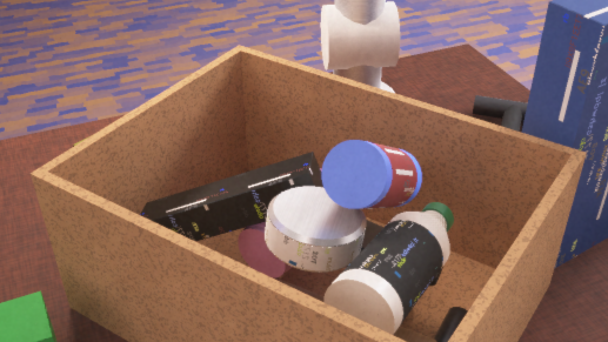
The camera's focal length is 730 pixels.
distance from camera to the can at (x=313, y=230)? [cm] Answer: 59.4 centimetres
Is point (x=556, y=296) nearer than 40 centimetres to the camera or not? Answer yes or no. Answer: no
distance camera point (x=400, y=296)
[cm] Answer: 53.4 centimetres
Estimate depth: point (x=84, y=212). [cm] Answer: 62.4 centimetres
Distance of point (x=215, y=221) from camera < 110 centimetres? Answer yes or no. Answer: yes
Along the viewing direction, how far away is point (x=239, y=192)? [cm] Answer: 69.5 centimetres
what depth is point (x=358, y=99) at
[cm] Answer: 77.2 centimetres
